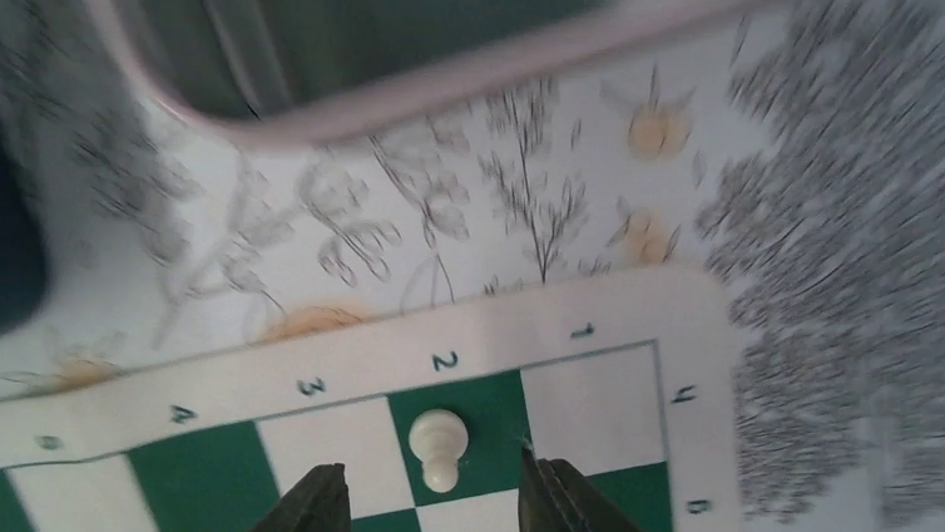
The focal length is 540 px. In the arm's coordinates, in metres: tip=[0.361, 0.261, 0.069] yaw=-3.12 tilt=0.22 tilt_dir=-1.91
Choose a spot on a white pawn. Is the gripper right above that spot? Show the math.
White pawn: pixel (440, 448)
Going straight down, the gripper lands at: (431, 381)
Offset right in the image ≈ 0.002 m
Offset up in the image ≈ -0.015 m
Image right, in the arm's axes = (cos(yaw), sin(yaw)) = (cos(-3.12), sin(-3.12)) = (-1.000, -0.022)
Image up, in the arm's axes = (-sin(yaw), cos(yaw)) = (0.022, -1.000)
Move = offset right × image right + offset up × image up = 0.002 × (-1.000, -0.022) + (-0.015) × (0.022, -1.000) = (-0.002, 0.015) m
Goal = tip + move = (0.361, 0.261) + (-0.002, 0.015) = (0.359, 0.276) m
Distance to move = √((-0.002)² + 0.015²) = 0.015 m
Lined up (within 0.02 m)? 0.015 < 0.02, so yes
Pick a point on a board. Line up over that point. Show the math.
Board: pixel (313, 388)
Going straight down, the gripper lands at: (431, 381)
Offset right in the image ≈ -0.032 m
Offset up in the image ≈ -0.001 m
Image right, in the arm's axes = (cos(yaw), sin(yaw)) = (cos(-3.12), sin(-3.12)) = (-1.000, -0.022)
Image up, in the arm's axes = (-sin(yaw), cos(yaw)) = (0.022, -1.000)
Move = offset right × image right + offset up × image up = -0.032 × (-1.000, -0.022) + (-0.001) × (0.022, -1.000) = (0.032, 0.002) m
Goal = tip + move = (0.361, 0.261) + (0.032, 0.002) = (0.393, 0.263) m
Distance to move = √(0.032² + 0.002²) = 0.032 m
Already lined up (within 0.02 m)? 0.032 ≥ 0.02, so no
